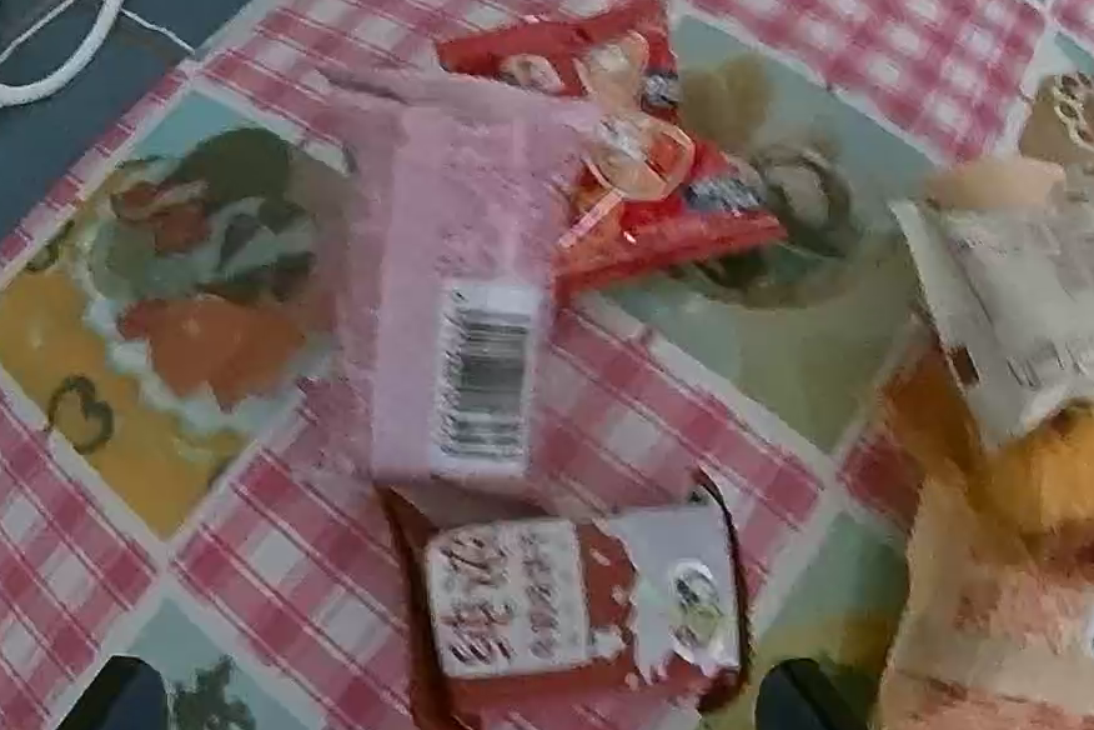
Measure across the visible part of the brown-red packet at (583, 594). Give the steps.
True size ≈ 7.2 cm
Edges: (407, 617), (742, 574)
Size in pixels = √((742 − 407)² + (617 − 574)²) = 338 px
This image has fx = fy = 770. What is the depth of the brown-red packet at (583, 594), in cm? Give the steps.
Depth = focal length × true size ÷ size in pixels = 770 × 7.2 ÷ 338 = 16.4 cm
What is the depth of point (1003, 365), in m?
0.133
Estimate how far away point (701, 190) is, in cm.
18.8
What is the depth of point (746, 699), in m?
0.169
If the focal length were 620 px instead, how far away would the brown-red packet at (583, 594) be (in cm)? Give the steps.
Depth = focal length × true size ÷ size in pixels = 620 × 7.2 ÷ 338 = 13.2 cm
